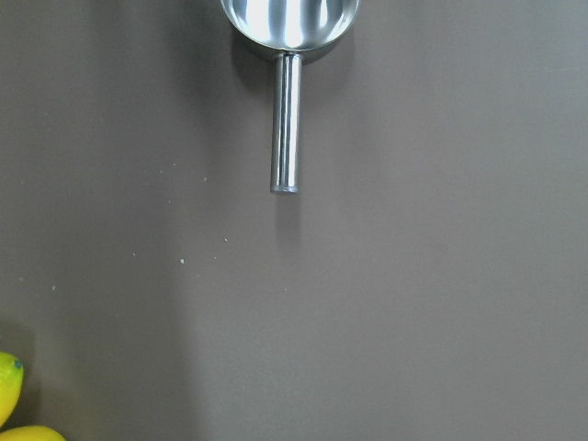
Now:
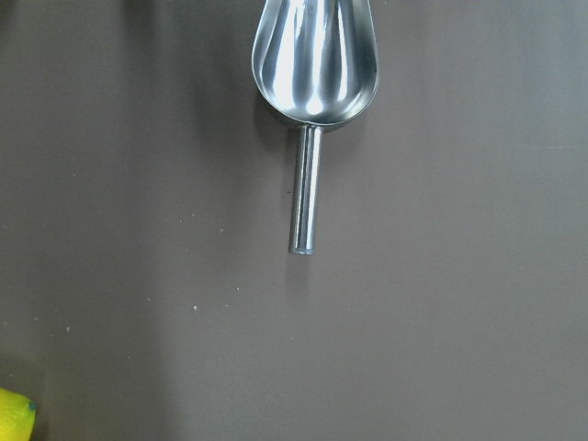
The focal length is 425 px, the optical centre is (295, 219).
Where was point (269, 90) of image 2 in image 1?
[240, 18]
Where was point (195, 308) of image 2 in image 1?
[182, 261]
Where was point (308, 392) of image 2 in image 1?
[307, 346]
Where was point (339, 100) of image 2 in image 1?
[321, 27]
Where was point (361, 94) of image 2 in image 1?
[344, 14]
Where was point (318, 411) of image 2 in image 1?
[319, 365]
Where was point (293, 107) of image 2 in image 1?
[269, 38]
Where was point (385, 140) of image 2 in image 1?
[376, 73]
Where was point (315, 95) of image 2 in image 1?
[296, 27]
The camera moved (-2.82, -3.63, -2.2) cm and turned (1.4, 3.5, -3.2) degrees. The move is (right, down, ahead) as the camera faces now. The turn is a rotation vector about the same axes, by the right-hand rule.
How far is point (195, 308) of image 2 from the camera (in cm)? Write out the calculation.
Match in image 1: (182, 261)
Lens distortion: small
Corrected for the turn = (182, 261) rotated by (-1.4, -3.5, 3.2) degrees = (151, 265)
Shift in x = 151 - 195 = -44 px
Pixels from centre = 151 - 295 = -144 px
Depth = (focal length · move right - pixels from centre · move ahead) / shift = (425 · (-2.82) - (-144) · (-2.2)) / (-44) = (-1198.5 - 316.8) / (-44) = -1515.3 / (-44) = 34.4 cm
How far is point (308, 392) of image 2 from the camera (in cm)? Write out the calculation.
Match in image 1: (307, 346)
Lens distortion: small
Corrected for the turn = (307, 346) rotated by (-1.4, -3.5, 3.2) degrees = (274, 357)
Shift in y = 357 - 392 = -35 px
Pixels from centre = 357 - 219 = 138 px
Depth = (focal length · move down - pixels from centre · move ahead) / shift = (425 · (-3.63) - 138 · (-2.2)) / (-35) = (-1542.75 - (-303.6)) / (-35) = -1239.15 / (-35) = 35.4 cm
